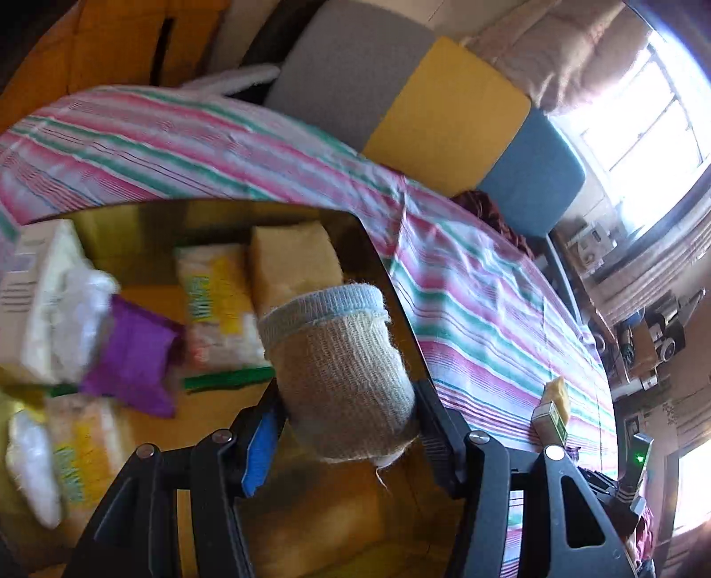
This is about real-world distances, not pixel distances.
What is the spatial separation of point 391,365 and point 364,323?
0.063 ft

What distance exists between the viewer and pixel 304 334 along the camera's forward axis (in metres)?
0.09

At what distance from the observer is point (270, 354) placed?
0.10 meters

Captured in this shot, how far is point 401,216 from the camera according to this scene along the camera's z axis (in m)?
0.32

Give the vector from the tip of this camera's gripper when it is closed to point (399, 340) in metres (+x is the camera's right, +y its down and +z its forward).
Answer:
(0.032, -0.015, 0.042)

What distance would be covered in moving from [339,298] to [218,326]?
85 mm

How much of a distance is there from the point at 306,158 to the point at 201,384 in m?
0.30

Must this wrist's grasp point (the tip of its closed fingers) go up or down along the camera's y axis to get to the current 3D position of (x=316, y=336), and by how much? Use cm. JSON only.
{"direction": "up", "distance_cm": 2.6}

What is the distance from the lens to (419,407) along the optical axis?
0.324 ft

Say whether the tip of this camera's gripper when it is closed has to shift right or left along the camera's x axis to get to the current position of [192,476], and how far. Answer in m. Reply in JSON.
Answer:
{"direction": "left", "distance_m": 0.041}

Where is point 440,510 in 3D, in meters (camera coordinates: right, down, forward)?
(0.061, 0.135, 0.141)

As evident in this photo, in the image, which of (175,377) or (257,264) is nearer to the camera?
(175,377)

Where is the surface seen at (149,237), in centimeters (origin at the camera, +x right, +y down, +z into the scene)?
(-14.5, -5.3, 15.4)

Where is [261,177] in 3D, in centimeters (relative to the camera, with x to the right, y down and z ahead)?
(-9.7, -14.6, 26.2)

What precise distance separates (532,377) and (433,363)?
20.9 cm

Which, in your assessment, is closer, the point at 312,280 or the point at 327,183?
the point at 312,280

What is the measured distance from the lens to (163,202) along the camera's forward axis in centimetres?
13.9

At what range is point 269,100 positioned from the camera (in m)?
0.67

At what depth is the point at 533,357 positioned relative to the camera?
345 millimetres

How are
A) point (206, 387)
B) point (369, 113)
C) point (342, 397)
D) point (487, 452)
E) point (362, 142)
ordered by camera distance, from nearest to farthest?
point (487, 452)
point (342, 397)
point (206, 387)
point (369, 113)
point (362, 142)

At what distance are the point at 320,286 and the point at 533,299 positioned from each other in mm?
437

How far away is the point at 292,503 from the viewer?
0.14 meters

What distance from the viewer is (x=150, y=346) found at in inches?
4.60

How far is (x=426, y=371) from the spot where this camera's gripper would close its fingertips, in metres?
0.05

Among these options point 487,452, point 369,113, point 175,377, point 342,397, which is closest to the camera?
point 487,452

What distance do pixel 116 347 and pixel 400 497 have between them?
0.20 meters

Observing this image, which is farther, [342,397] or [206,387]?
[206,387]
